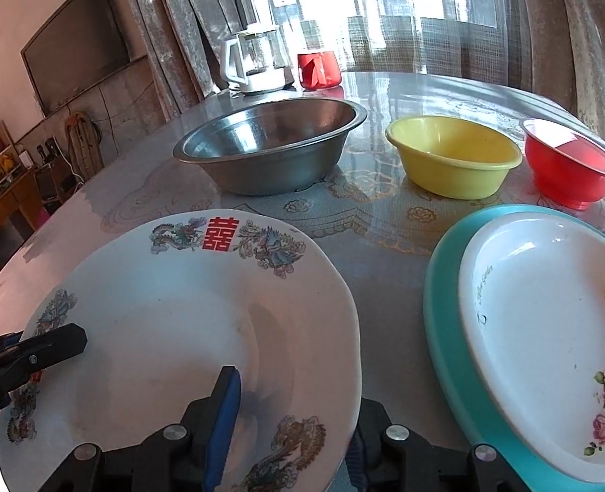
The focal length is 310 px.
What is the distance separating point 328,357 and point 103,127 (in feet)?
6.397

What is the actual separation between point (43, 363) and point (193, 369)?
0.087 metres

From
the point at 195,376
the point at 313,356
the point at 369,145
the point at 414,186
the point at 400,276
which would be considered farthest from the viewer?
the point at 369,145

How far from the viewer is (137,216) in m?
0.284

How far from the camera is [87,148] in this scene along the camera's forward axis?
1.483 meters

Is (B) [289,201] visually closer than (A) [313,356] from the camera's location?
No

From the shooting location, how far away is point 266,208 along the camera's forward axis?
243 millimetres

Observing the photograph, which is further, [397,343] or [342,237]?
[342,237]

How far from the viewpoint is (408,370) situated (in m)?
0.123

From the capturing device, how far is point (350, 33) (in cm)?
92.5

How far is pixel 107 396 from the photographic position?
0.120m

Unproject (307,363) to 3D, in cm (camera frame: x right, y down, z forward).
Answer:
(0.2, 4.2, 10.5)

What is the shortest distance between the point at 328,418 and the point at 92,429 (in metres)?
0.123

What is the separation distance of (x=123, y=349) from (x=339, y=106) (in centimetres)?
27.9

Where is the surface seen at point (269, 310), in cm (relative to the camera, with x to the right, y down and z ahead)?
(-1.5, 2.9, 13.7)

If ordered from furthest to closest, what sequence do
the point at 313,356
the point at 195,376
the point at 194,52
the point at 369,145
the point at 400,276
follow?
the point at 194,52, the point at 369,145, the point at 400,276, the point at 195,376, the point at 313,356

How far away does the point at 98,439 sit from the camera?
10.2 cm

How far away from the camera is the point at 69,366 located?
0.129m

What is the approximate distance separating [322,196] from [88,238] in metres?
0.252

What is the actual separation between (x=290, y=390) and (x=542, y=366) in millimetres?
117

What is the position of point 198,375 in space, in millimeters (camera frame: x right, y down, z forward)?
(-48, 60, 128)

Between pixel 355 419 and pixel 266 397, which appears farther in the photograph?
pixel 266 397

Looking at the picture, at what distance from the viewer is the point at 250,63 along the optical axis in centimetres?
62.8
